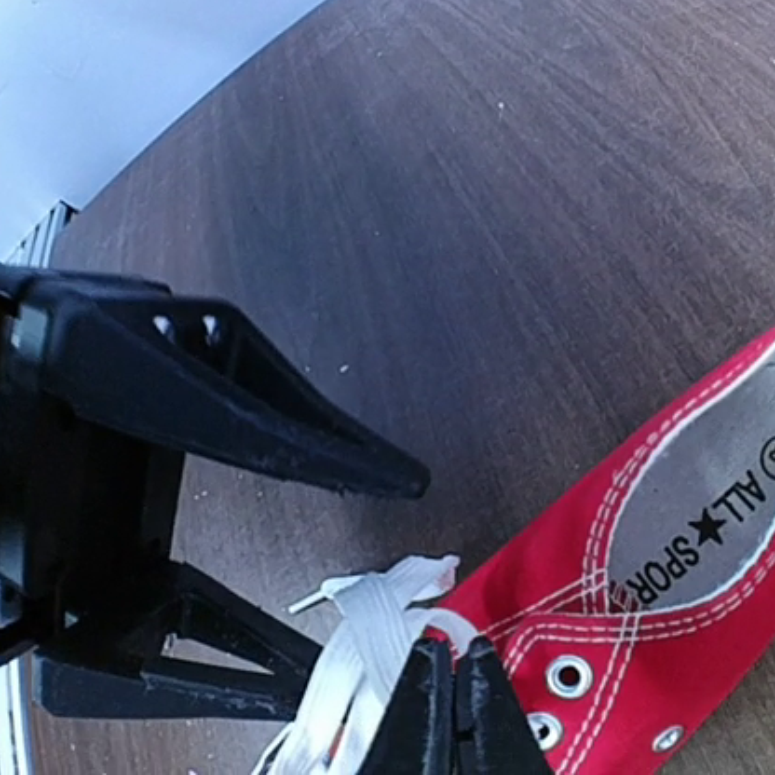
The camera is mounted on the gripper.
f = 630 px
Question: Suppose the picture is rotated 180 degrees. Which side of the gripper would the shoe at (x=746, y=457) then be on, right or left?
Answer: Left

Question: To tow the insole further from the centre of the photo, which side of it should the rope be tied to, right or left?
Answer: Right

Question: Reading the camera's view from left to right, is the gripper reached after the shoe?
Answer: No

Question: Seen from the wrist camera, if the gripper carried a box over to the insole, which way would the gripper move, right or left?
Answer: Right

